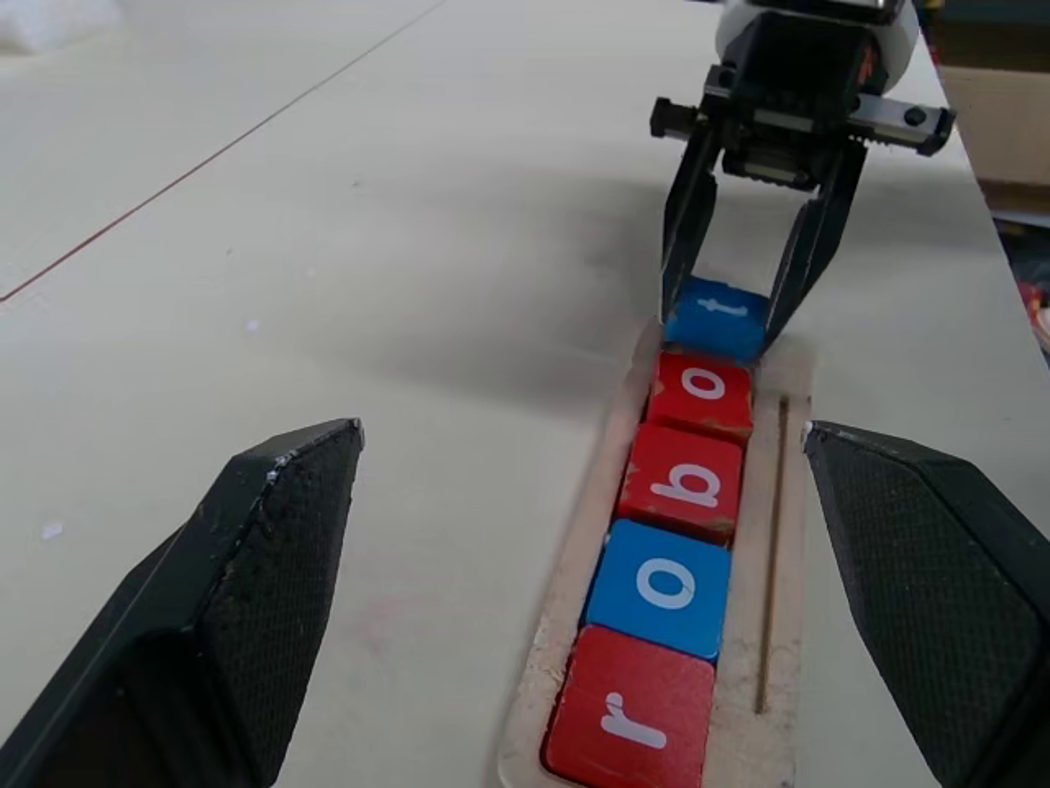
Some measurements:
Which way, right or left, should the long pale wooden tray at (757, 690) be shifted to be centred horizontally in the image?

Left

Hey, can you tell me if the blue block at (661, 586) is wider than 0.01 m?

Yes

